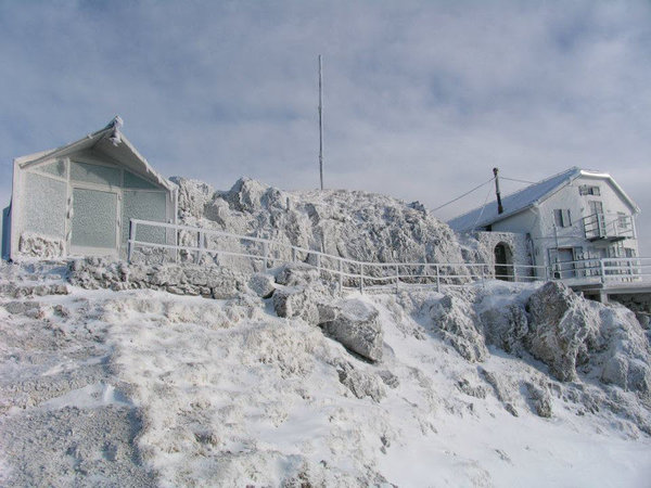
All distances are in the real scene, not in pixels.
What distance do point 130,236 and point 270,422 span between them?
5384 millimetres

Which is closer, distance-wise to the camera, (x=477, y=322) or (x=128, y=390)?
(x=128, y=390)

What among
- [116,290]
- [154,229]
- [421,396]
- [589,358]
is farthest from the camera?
[589,358]

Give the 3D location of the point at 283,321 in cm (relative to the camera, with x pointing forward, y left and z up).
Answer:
(1159, 89, -166)

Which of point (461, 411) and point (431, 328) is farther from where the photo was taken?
point (431, 328)

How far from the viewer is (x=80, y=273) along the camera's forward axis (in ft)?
33.9

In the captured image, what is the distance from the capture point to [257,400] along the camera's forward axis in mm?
8633

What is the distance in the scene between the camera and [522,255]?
31.3 meters

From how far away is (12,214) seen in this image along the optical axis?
12539 millimetres

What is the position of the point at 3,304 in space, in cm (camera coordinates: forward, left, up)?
(899, 534, -100)

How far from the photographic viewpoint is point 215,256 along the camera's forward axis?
1903cm

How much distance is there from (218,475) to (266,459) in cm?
76

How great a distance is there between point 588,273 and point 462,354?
1956 cm

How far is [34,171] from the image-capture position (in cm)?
1304

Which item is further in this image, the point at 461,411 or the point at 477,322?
the point at 477,322

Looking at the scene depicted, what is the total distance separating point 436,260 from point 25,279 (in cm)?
1901

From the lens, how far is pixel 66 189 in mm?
13648

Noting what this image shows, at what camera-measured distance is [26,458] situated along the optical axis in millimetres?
5922

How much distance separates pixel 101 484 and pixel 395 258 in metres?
20.5

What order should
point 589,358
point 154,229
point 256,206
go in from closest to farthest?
point 154,229
point 589,358
point 256,206

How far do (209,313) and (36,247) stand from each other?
521 cm

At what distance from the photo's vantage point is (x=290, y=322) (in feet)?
38.2

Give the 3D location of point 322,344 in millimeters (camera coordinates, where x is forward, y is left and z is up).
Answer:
(11742, 59, -2177)
